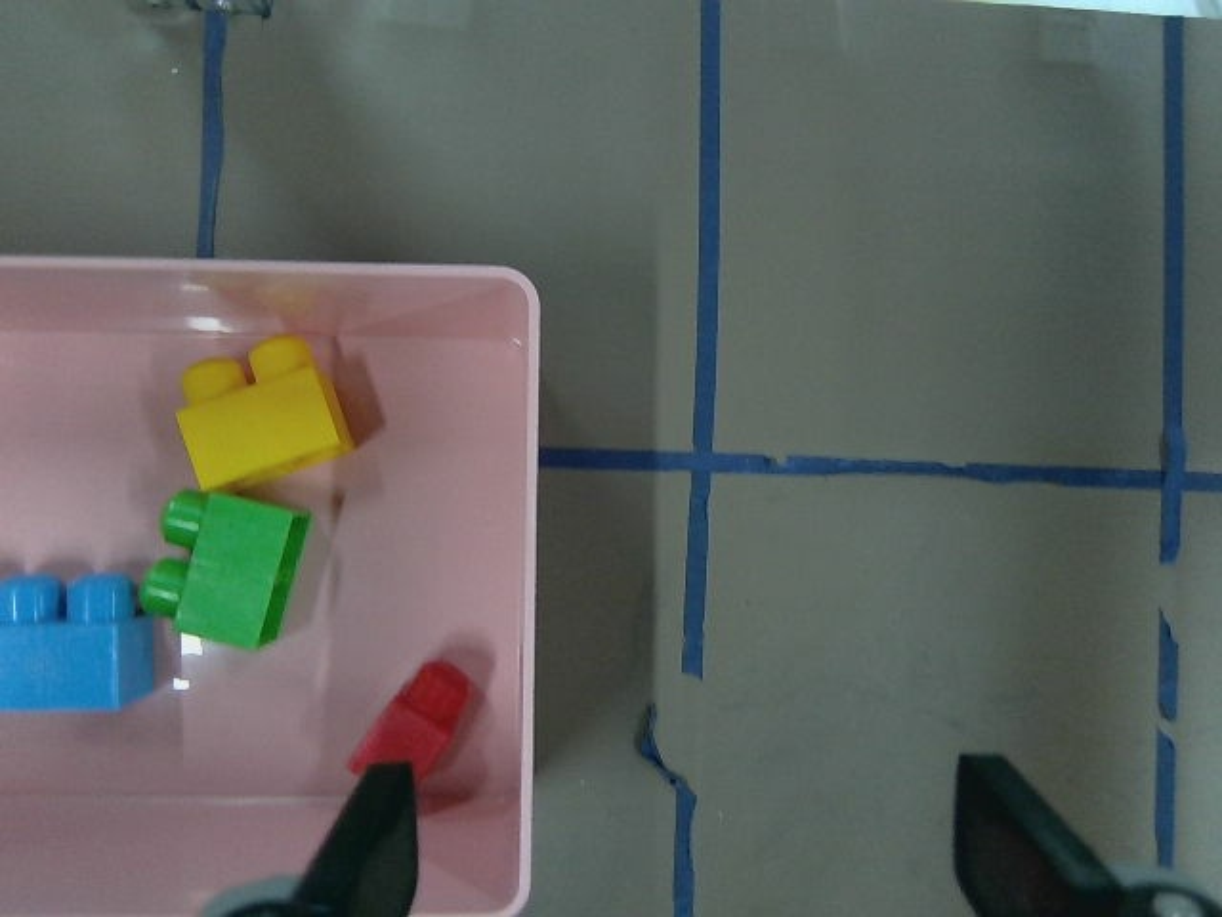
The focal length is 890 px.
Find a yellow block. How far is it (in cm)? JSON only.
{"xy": [249, 434], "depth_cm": 38.1}
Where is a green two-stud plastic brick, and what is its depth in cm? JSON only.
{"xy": [226, 597], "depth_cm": 37.8}
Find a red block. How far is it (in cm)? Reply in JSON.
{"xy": [413, 730], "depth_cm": 38.4}
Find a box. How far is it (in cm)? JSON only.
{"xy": [193, 793], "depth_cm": 40.8}
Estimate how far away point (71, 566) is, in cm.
40.6
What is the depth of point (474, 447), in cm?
41.7
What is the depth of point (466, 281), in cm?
32.9
